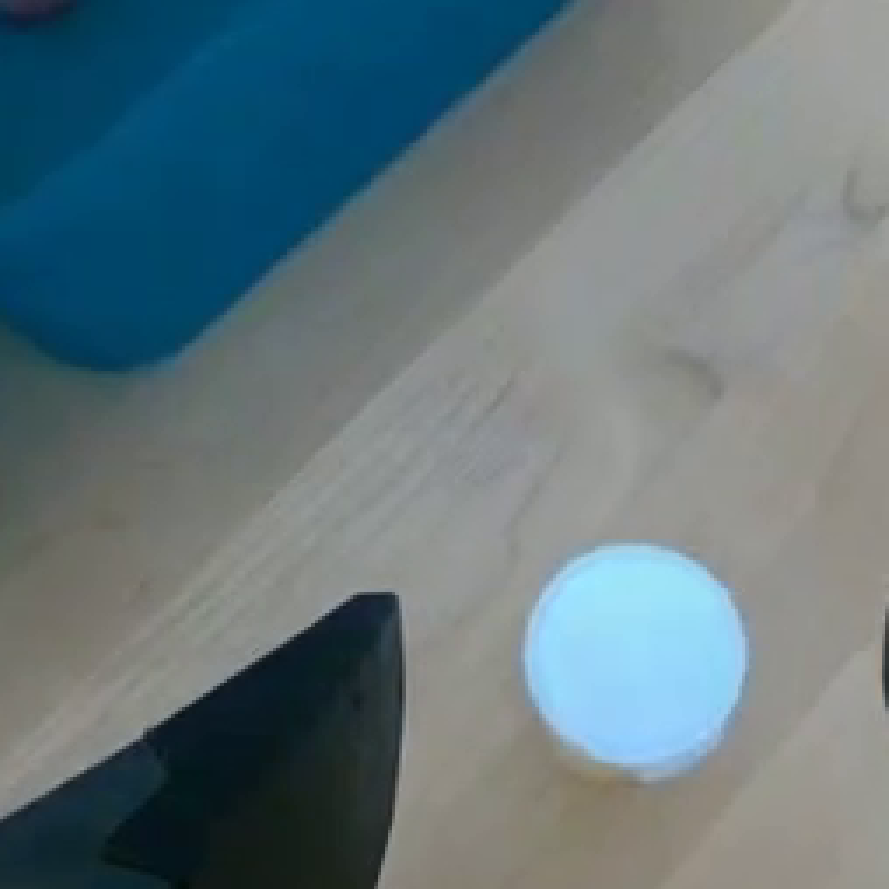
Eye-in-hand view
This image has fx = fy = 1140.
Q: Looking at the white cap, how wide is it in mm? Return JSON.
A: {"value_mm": 26}
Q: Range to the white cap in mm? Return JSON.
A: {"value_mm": 133}
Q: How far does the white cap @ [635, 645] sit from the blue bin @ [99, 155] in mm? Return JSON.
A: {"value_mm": 96}
